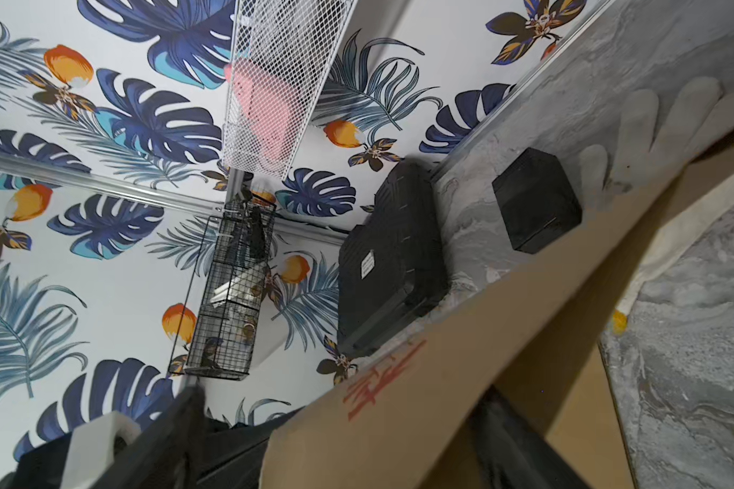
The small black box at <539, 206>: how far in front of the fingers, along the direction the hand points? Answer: Approx. 11.9 inches
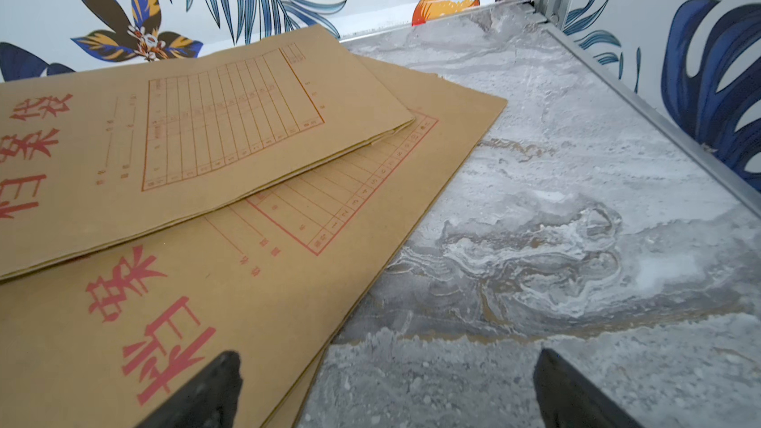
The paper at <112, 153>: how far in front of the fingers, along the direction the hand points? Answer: Approx. 6.7 inches
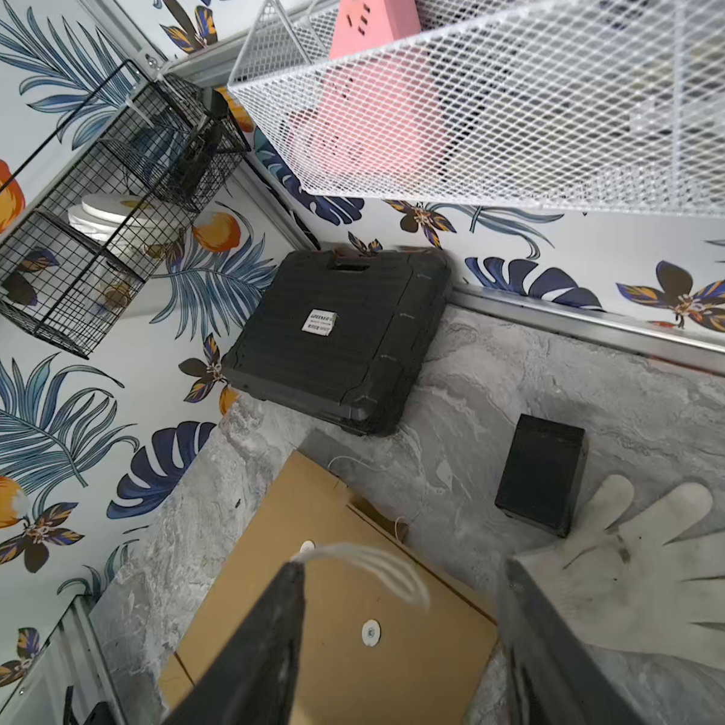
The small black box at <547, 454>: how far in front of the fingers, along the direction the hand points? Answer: Approx. 11.1 inches
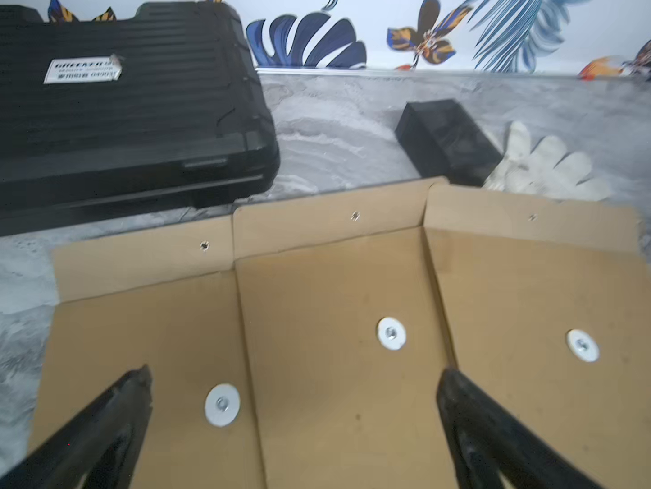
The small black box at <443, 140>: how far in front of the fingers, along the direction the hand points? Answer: Approx. 11.0 inches
